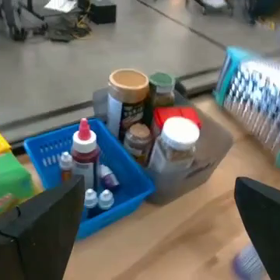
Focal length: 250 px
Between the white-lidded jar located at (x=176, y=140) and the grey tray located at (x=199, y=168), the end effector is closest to the white-lidded jar.
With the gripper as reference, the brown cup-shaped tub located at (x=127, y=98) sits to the left.
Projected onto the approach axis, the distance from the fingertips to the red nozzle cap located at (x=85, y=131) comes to 18cm.
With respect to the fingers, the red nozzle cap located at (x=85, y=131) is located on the left.
